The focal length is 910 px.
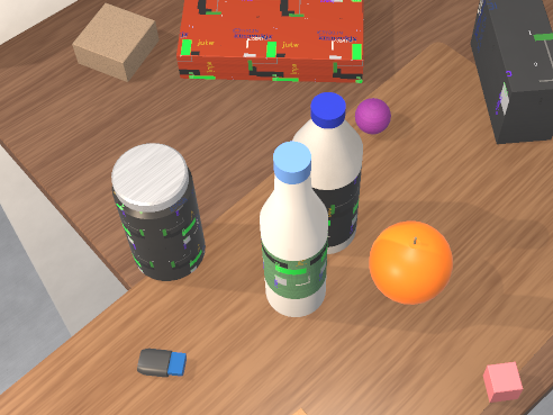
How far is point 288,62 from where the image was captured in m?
1.024

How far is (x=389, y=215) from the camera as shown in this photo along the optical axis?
3.124ft

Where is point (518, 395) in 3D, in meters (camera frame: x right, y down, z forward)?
(0.224, 0.173, 0.833)

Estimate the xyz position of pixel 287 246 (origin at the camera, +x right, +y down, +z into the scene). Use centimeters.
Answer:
(0.9, 3.4, 77.6)

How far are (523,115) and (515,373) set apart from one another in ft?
0.931

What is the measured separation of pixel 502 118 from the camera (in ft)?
3.151

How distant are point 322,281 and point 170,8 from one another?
444mm

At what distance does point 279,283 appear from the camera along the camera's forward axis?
84.2cm

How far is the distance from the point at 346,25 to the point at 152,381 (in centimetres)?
45.9

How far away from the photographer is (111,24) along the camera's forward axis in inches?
41.75

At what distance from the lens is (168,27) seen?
1103mm

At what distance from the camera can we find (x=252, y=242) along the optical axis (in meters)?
0.940

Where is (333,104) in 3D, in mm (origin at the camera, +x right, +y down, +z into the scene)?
(49, -89, 776)

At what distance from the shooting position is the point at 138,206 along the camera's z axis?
0.800 metres

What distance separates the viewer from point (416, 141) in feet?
3.287
